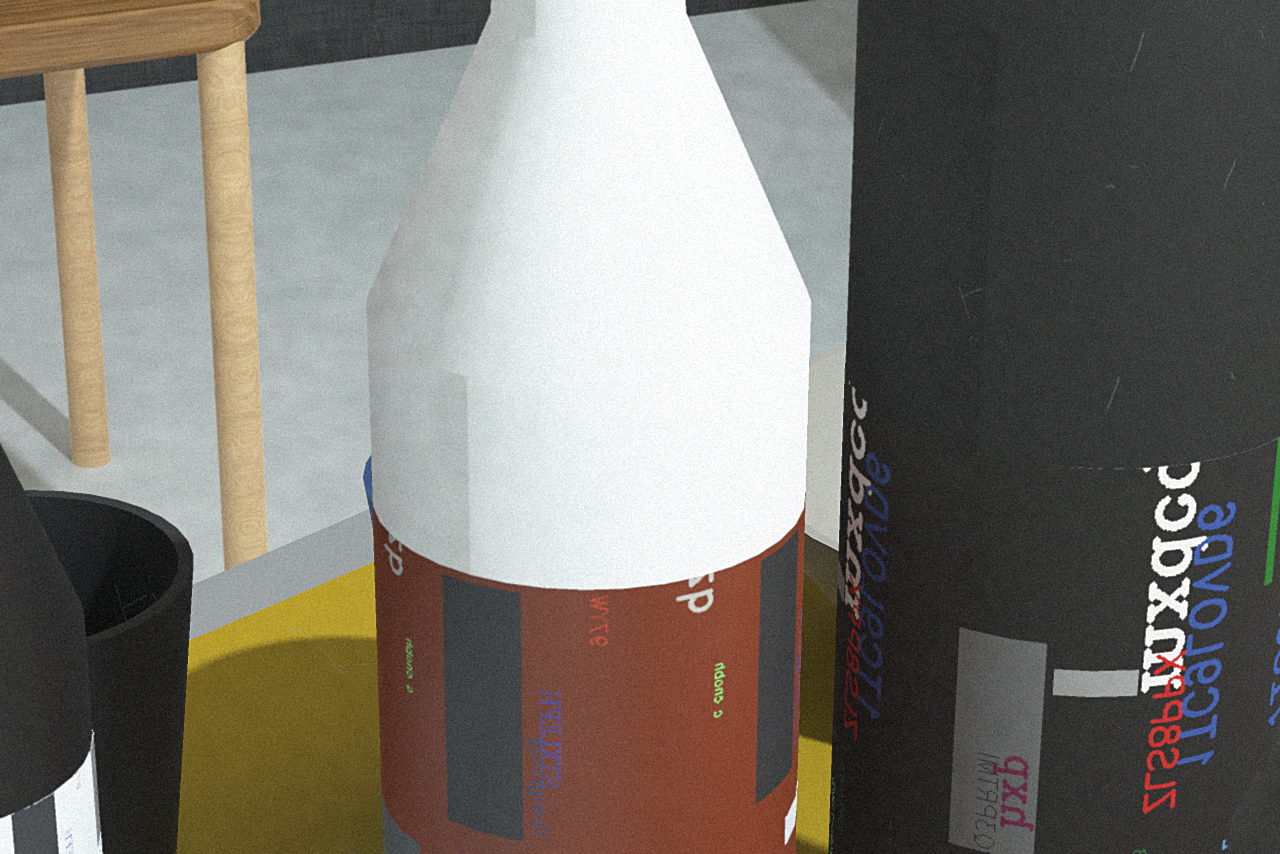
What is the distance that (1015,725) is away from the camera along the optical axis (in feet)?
1.933

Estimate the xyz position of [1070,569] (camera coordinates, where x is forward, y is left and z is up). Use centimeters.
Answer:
(57.4, -7.6, -2.5)

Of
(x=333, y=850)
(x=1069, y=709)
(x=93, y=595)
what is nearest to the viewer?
(x=1069, y=709)

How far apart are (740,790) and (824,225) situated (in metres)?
2.288

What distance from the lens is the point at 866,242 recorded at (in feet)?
1.906

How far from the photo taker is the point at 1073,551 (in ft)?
1.878

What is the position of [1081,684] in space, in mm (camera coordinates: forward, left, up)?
(583, -80, -46)

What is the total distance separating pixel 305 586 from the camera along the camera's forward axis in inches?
34.07

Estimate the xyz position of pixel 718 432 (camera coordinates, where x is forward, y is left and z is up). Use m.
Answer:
(0.529, -0.013, -0.001)

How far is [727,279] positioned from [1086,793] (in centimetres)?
13.1

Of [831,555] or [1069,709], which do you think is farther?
[831,555]

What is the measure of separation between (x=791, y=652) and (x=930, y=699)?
0.138 feet

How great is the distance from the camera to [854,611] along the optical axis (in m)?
0.610

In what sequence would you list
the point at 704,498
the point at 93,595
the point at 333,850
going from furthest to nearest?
the point at 333,850
the point at 93,595
the point at 704,498

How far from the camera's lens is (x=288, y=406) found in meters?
2.471

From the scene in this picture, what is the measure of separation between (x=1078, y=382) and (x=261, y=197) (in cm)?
237.4

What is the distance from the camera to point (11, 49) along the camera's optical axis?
1.817 meters

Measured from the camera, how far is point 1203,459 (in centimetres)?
56.8

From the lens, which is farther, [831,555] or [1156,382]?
[831,555]

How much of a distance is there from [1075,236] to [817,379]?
0.320 metres

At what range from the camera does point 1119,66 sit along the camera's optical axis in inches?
21.07

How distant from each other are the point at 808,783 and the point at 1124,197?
0.260m
